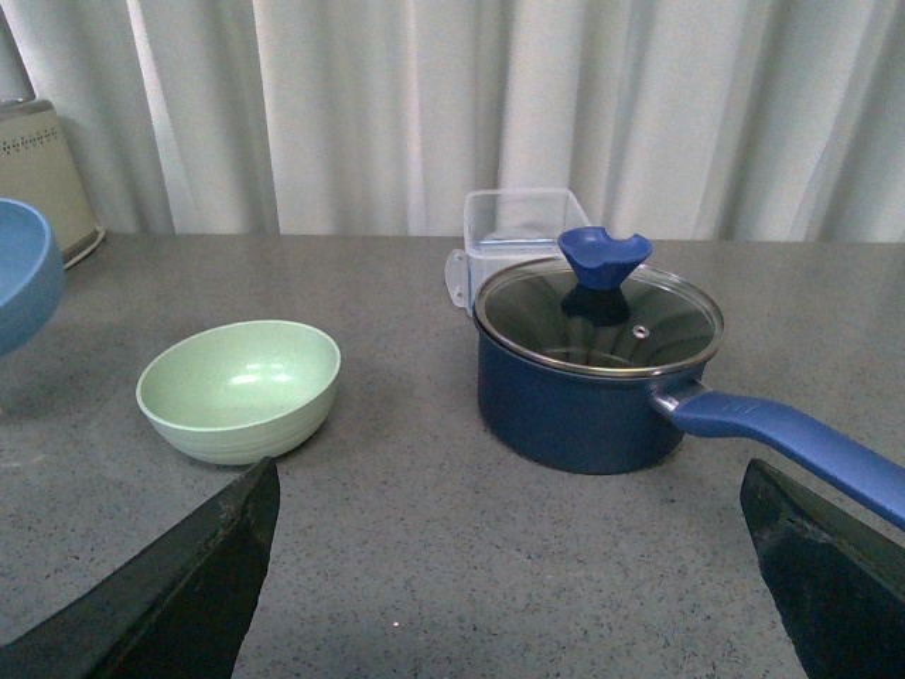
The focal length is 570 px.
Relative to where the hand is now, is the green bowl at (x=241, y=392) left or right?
left

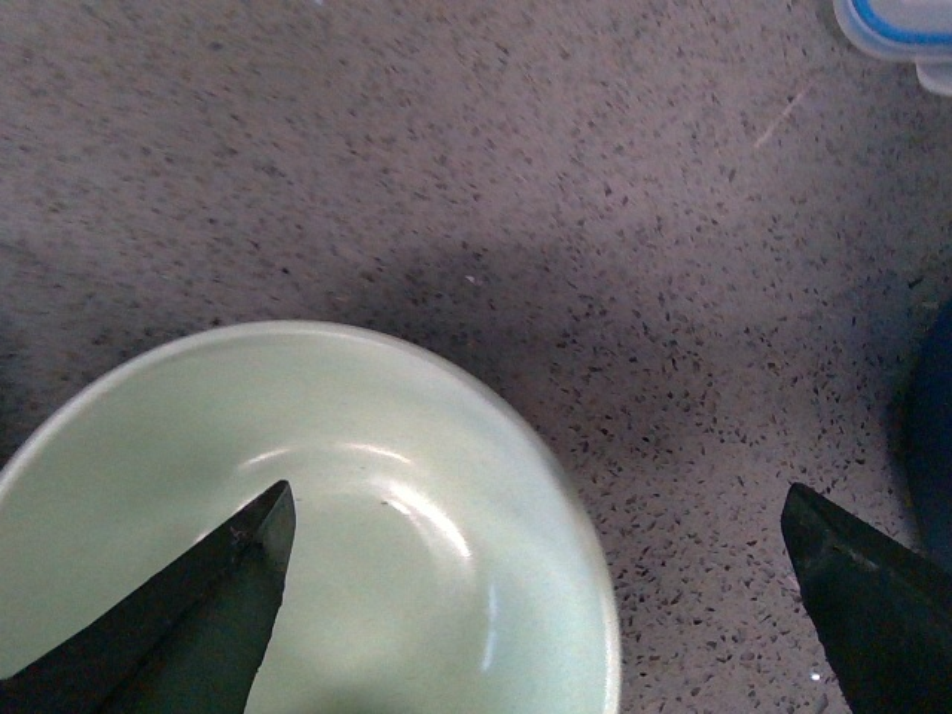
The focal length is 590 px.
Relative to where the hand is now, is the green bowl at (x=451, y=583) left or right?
left

